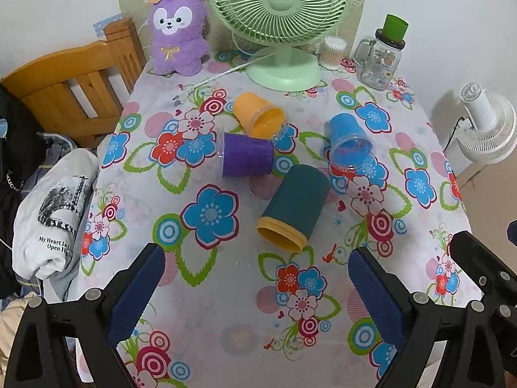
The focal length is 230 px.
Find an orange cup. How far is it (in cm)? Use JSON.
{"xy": [262, 119], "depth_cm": 36.7}
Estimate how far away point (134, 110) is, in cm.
43.9
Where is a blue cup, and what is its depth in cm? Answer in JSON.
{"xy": [351, 148], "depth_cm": 38.5}
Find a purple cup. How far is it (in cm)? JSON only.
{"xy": [245, 155], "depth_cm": 31.6}
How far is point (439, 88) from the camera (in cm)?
61.4
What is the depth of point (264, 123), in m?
0.374
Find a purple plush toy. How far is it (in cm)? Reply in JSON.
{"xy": [179, 46], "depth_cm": 42.7}
